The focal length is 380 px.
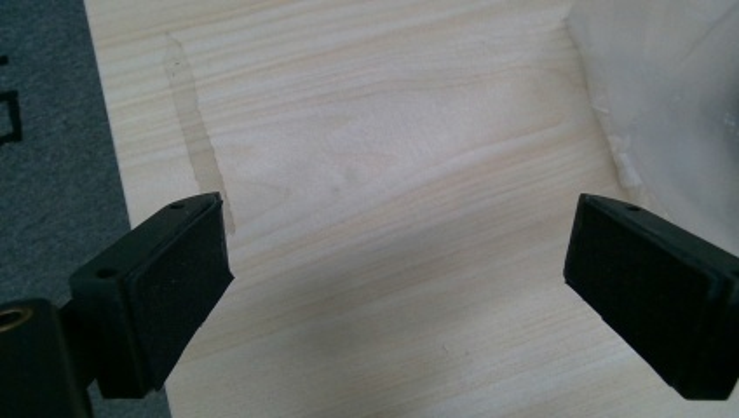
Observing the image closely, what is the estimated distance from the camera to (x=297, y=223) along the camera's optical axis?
14.3 centimetres

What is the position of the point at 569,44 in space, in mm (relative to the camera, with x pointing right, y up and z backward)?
(86, 71, -161)

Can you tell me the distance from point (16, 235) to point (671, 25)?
83.8cm

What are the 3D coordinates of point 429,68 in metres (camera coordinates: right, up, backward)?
(0.025, 0.058, -0.157)

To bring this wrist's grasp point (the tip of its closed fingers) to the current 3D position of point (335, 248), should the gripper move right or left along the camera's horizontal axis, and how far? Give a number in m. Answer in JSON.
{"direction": "left", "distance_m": 0.023}

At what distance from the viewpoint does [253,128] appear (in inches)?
5.87

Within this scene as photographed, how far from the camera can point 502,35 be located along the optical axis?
0.16 metres

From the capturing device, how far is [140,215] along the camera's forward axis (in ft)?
0.46

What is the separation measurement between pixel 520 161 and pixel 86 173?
71.5cm

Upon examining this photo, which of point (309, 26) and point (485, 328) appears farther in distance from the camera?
point (309, 26)

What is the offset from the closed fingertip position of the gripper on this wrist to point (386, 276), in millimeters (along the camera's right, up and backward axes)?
(-4, -23, -28)

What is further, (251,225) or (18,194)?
(18,194)

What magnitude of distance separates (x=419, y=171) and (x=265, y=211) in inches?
2.39

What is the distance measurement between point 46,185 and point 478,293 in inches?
29.69

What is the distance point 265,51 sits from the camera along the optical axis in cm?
15.6

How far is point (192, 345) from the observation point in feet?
0.43

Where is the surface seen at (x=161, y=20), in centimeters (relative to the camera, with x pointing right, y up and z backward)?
(-8.7, 7.9, -15.7)

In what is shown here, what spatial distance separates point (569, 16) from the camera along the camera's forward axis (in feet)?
0.54

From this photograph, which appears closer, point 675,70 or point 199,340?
point 199,340

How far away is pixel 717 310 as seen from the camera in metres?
0.06

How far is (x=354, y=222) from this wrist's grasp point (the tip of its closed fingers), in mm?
36

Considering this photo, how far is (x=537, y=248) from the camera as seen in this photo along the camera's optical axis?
0.472 ft

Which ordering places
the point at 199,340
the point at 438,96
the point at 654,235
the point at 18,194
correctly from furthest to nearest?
1. the point at 18,194
2. the point at 438,96
3. the point at 199,340
4. the point at 654,235

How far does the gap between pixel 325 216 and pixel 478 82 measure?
0.08 m

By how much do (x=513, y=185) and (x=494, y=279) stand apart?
0.04 m

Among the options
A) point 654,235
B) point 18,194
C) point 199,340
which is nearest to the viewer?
point 654,235

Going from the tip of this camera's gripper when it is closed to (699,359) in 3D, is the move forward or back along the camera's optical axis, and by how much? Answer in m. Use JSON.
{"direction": "back", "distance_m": 0.047}
